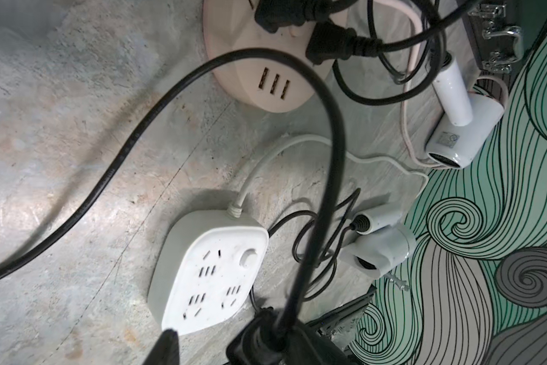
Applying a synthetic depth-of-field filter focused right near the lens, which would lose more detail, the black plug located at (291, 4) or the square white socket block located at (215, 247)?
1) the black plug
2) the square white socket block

2

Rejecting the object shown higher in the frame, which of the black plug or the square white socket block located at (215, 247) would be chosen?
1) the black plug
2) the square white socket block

2

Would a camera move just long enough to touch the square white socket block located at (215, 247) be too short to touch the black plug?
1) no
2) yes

1

